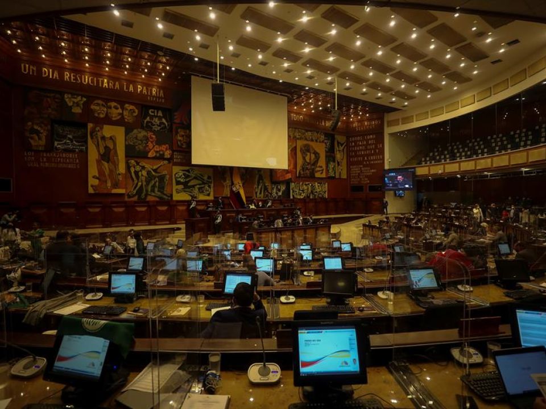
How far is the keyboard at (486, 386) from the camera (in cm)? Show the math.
Opposite edges: (461, 380), (501, 380)
Real size ~ 27.4 cm
Size in pixels = 501 - 461 = 40 px
Focal length ~ 290 px
Depth = focal length * real size / size in pixels = 290 * 27.4 / 40 = 198.7 cm
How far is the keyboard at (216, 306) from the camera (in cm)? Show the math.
Opposite edges: (205, 308), (230, 303)
Real size ~ 35.4 cm
Size in pixels = sqrt((230 - 205)**2 + (308 - 303)**2) = 25 px
Depth = focal length * real size / size in pixels = 290 * 35.4 / 25 = 410.6 cm
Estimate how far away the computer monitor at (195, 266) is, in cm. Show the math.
Opposite edges: (186, 265), (203, 265)
Real size ~ 22.8 cm
Size in pixels = 203 - 186 = 17 px
Depth = focal length * real size / size in pixels = 290 * 22.8 / 17 = 388.9 cm
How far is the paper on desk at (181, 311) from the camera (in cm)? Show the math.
Opposite edges: (170, 312), (189, 310)
Real size ~ 20.0 cm
Size in pixels = sqrt((189 - 170)**2 + (312 - 310)**2) = 19 px
Depth = focal length * real size / size in pixels = 290 * 20.0 / 19 = 305.3 cm
